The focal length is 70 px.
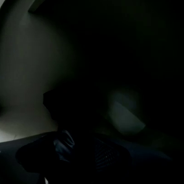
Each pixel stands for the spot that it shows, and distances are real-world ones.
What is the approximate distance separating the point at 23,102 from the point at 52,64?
0.087 metres

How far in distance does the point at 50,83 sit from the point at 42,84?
0.050ft

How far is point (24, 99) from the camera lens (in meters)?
0.084

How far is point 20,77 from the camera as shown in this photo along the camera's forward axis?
2.80 inches

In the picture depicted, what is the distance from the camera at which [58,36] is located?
0.088 metres

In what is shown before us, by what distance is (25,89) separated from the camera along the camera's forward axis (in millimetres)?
81

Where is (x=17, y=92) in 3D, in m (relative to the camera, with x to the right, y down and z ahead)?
(-0.119, -0.003, 0.072)

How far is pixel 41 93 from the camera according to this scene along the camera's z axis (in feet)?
0.345

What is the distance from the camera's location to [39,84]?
3.80 inches

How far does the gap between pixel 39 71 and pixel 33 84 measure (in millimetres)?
26

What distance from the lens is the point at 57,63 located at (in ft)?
0.347

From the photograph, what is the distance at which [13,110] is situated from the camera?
7.1cm

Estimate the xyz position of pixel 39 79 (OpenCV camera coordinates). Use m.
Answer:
(-0.086, -0.023, 0.095)
